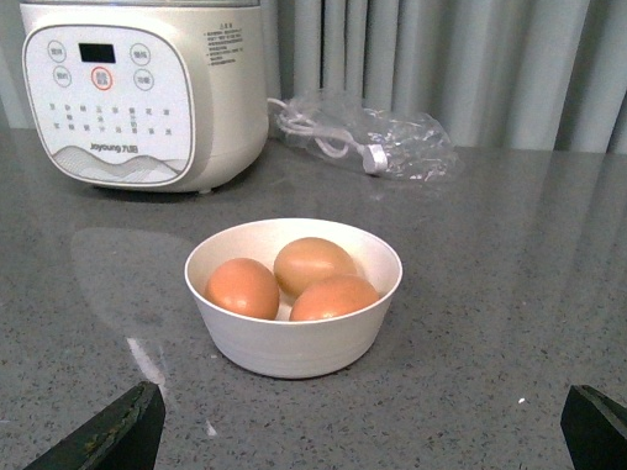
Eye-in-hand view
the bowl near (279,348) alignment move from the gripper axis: Left: 3 centimetres; down: 7 centimetres
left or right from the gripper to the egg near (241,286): Left
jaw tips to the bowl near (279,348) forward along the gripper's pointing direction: 11 centimetres
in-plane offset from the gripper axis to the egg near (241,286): Left: 5 centimetres; down: 6 centimetres
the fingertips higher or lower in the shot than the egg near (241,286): Lower
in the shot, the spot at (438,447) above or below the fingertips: Below
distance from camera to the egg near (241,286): 26 centimetres
